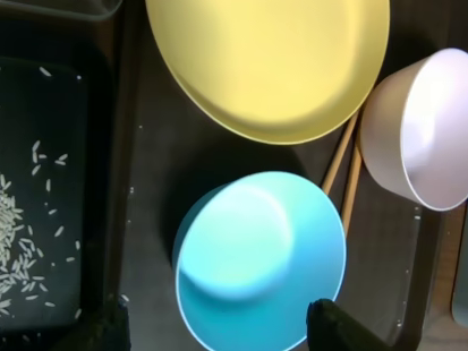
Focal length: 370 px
- lateral move to align with the round yellow plate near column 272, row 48: 4 centimeters to the right
- fingertips to the round yellow plate along approach axis: 21 centimeters
- fingertips to the light blue bowl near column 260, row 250 along approach axis: 15 centimeters
- the light blue bowl left-right offset relative to the gripper: 3 centimeters to the right
